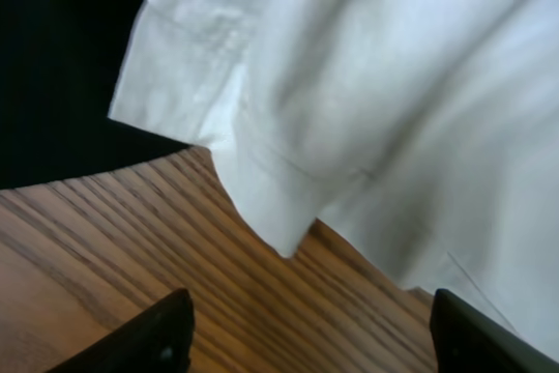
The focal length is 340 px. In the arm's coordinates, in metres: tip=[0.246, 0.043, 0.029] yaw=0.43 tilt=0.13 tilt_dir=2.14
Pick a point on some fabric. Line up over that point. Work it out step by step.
Fabric: pixel (56, 42)
Going straight down, the gripper lands at: (315, 236)
Error right in the picture ≈ -0.085 m
Error up in the picture ≈ 0.071 m
Picture right, in the arm's axes = (cos(yaw), sin(yaw)) = (cos(0.43), sin(0.43)) = (0.909, 0.417)
Picture up, in the arm's axes = (-sin(yaw), cos(yaw)) = (-0.417, 0.909)
Move = error right * picture right + error up * picture up = -0.085 * (0.909, 0.417) + 0.071 * (-0.417, 0.909) = (-0.107, 0.029) m
Target = tip + move = (0.246, 0.043) + (-0.107, 0.029) = (0.139, 0.072) m
Distance to move = sqrt((-0.107)^2 + 0.029^2) = 0.111 m
Already lined up (within 0.02 m)? 0.111 >= 0.02, so no
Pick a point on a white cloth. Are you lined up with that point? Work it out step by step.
White cloth: pixel (425, 120)
Going straight down, the gripper lands at: (315, 236)
Error right in the picture ≈ 0.038 m
Error up in the picture ≈ 0.047 m
Picture right, in the arm's axes = (cos(yaw), sin(yaw)) = (cos(0.43), sin(0.43)) = (0.909, 0.417)
Picture up, in the arm's axes = (-sin(yaw), cos(yaw)) = (-0.417, 0.909)
Move = error right * picture right + error up * picture up = 0.038 * (0.909, 0.417) + 0.047 * (-0.417, 0.909) = (0.015, 0.059) m
Target = tip + move = (0.246, 0.043) + (0.015, 0.059) = (0.261, 0.102) m
Distance to move = sqrt(0.015^2 + 0.059^2) = 0.061 m
Lined up (within 0.02 m)? 0.061 >= 0.02, so no
